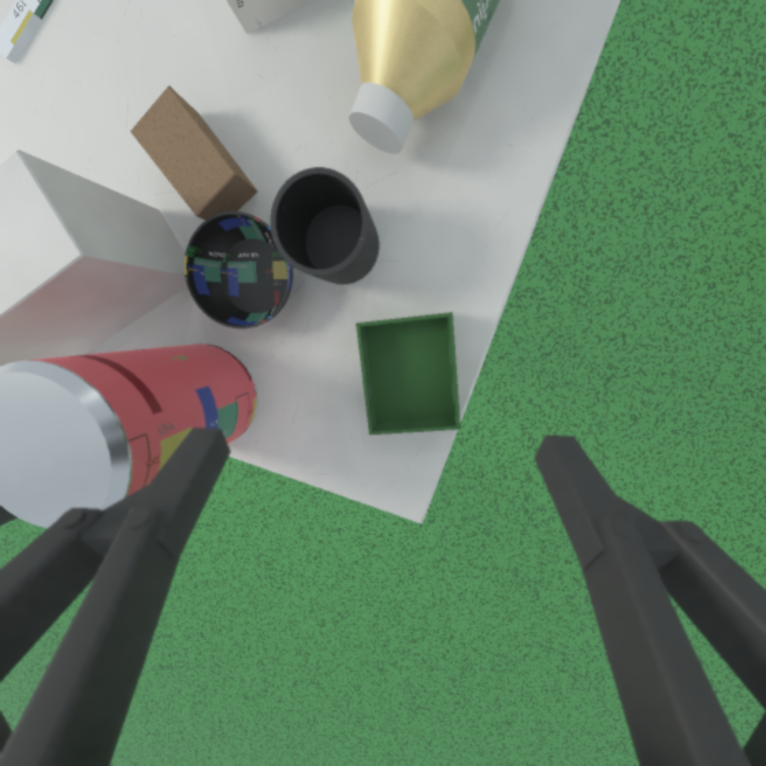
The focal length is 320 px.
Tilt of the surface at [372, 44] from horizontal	45 degrees
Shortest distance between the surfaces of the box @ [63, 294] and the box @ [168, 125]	2.6 cm
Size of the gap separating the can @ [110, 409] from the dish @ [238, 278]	2.0 cm
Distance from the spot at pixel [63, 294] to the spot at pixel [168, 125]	10.9 cm
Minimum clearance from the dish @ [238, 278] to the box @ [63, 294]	0.6 cm
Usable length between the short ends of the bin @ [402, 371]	6.7 cm
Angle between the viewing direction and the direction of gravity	13 degrees
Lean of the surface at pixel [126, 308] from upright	0 degrees
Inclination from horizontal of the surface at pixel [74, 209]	90 degrees
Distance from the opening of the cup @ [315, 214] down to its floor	4.1 cm
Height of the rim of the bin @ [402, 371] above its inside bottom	1.7 cm
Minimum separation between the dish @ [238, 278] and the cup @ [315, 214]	0.5 cm
